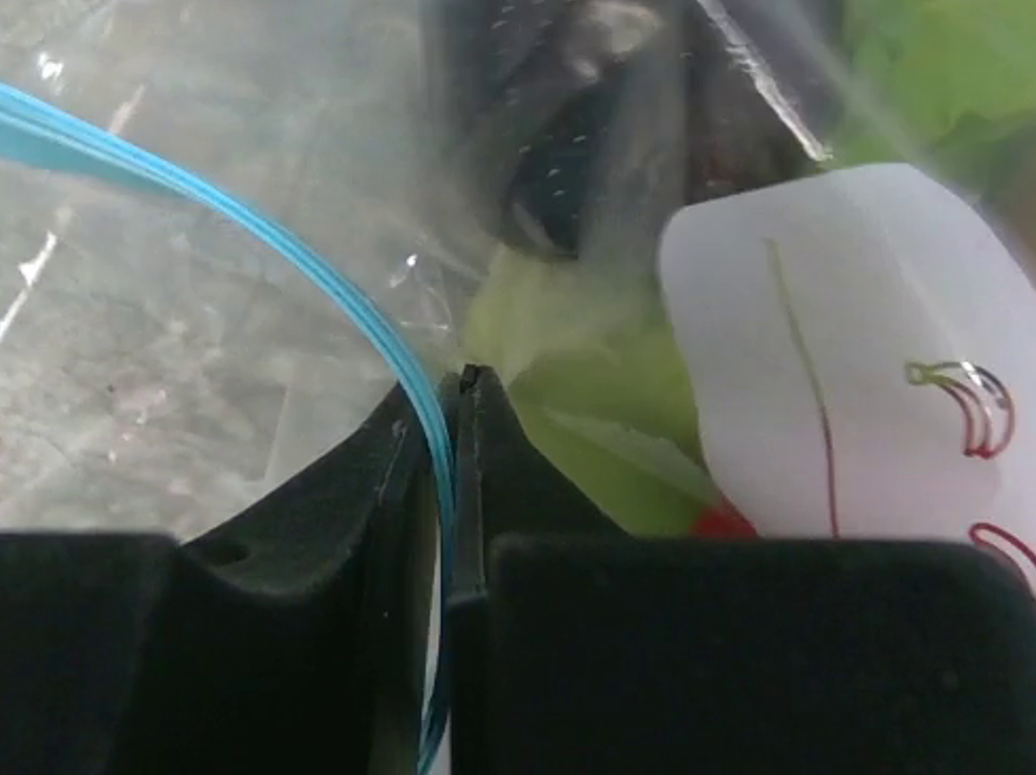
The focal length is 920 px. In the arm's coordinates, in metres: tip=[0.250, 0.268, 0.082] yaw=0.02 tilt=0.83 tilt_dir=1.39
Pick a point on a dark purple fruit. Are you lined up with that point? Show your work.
Dark purple fruit: at (570, 79)
Where the gripper would land if lowered vertically: (399, 325)
Gap right in the image: about 0.036 m
Gap up in the image: about 0.056 m
Image right, in the arm's axes = (cos(yaw), sin(yaw)) = (cos(0.02), sin(0.02)) = (1.000, 0.020)
Image up, in the arm's axes = (-sin(yaw), cos(yaw)) = (-0.020, 1.000)
Move = gap right * image right + gap up * image up = 0.036 * (1.000, 0.020) + 0.056 * (-0.020, 1.000) = (0.035, 0.057) m
Target = tip + move = (0.250, 0.268) + (0.035, 0.057) = (0.285, 0.325) m
Length of the move = sqrt(0.035^2 + 0.057^2) = 0.067 m
Lined up (within 0.02 m)? 0.067 >= 0.02, so no
